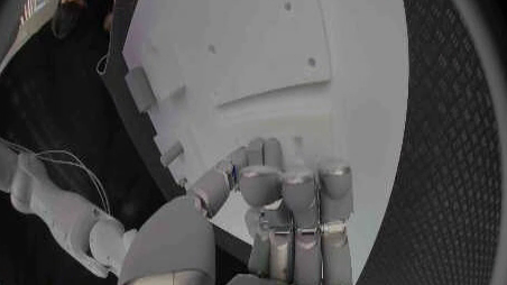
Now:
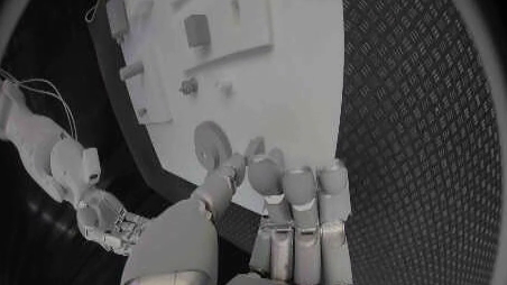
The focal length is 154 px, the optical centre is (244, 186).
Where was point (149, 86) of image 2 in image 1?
[190, 165]
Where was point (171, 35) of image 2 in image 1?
[214, 129]
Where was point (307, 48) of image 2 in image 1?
[363, 184]
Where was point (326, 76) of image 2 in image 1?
[374, 204]
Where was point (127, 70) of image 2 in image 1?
[167, 157]
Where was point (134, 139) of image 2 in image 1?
[166, 188]
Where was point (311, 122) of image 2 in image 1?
[356, 229]
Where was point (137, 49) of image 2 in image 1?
[168, 123]
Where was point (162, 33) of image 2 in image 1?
[201, 121]
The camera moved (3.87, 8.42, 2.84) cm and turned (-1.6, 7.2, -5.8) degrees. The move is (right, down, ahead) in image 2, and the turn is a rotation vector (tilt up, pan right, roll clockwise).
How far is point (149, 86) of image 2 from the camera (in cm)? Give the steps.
Same point in image 1: (190, 165)
Lens distortion: too large to triangulate
Depth by eye ≈ 19.9 cm
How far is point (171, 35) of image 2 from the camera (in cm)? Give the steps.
Same point in image 1: (214, 129)
Lens distortion: too large to triangulate
Depth by eye ≈ 13.8 cm
